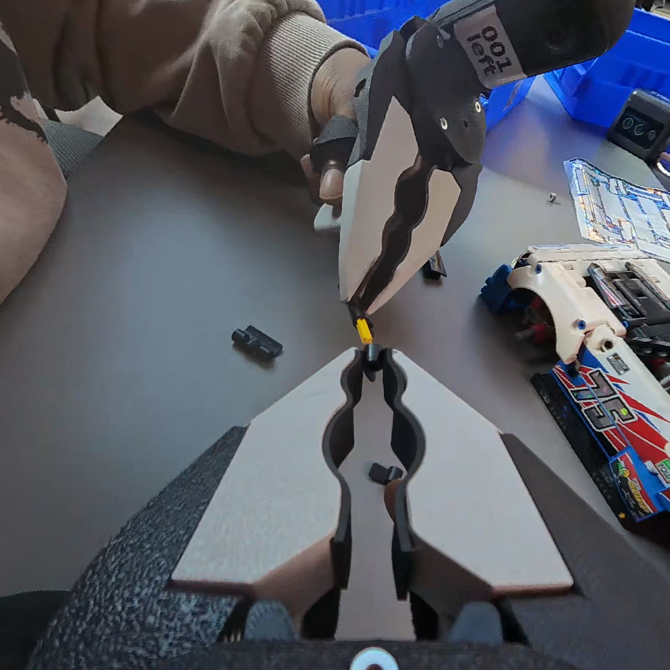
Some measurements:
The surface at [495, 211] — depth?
38.1 centimetres.
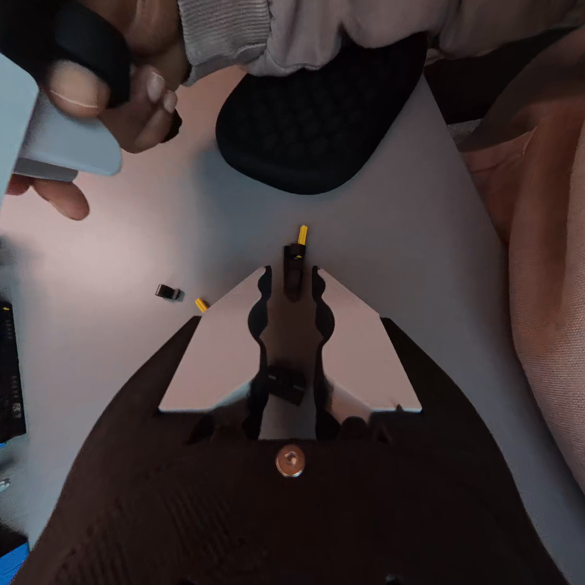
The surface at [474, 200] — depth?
16.4 centimetres.
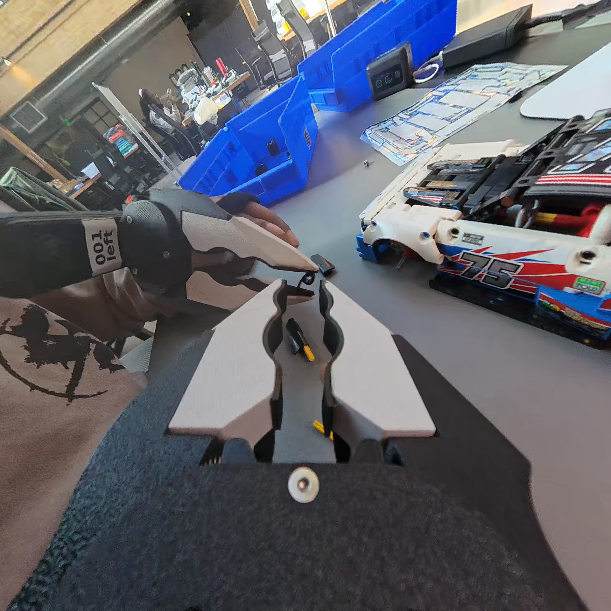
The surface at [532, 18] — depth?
37.1 centimetres.
